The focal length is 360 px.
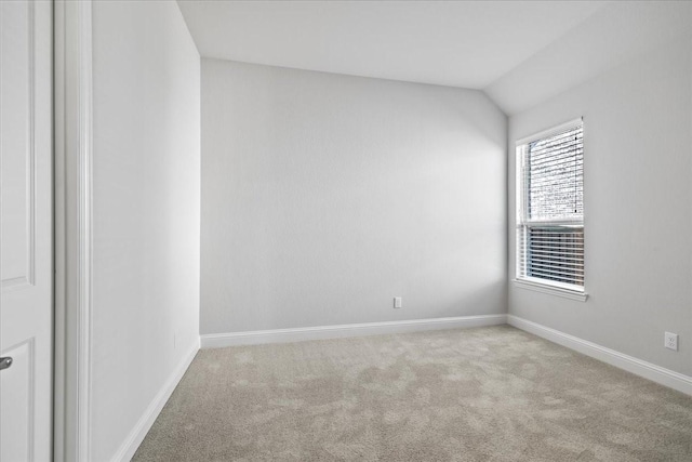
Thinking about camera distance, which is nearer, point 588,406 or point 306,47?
point 588,406

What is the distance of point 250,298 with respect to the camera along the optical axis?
3594 millimetres

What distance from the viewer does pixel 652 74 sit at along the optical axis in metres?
2.76

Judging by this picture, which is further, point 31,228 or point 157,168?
point 157,168

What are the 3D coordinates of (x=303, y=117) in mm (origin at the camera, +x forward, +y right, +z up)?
(3719, -444, 1179)

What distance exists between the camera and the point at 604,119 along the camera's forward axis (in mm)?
3152

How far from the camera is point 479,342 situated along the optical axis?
12.0ft

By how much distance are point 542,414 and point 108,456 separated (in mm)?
2362

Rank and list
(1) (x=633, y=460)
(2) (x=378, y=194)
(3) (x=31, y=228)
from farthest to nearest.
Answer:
(2) (x=378, y=194), (1) (x=633, y=460), (3) (x=31, y=228)

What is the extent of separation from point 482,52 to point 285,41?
6.04ft

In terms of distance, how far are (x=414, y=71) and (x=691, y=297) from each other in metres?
3.03

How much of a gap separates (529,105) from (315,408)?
378 centimetres

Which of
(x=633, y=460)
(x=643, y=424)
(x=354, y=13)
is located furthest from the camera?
(x=354, y=13)

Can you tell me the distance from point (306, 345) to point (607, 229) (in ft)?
9.68

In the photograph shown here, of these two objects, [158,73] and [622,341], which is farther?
[622,341]

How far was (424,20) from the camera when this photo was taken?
2.88 m

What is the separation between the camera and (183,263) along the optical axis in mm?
2861

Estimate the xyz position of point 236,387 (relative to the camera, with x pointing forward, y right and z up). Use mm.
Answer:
(2619, -803, -1147)

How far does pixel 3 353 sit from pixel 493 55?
3980mm

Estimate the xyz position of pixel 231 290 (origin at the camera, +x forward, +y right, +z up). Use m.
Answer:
(3.55, -1.13, -0.59)

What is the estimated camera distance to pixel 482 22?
2.89m

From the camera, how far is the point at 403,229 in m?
4.05

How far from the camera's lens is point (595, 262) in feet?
10.7
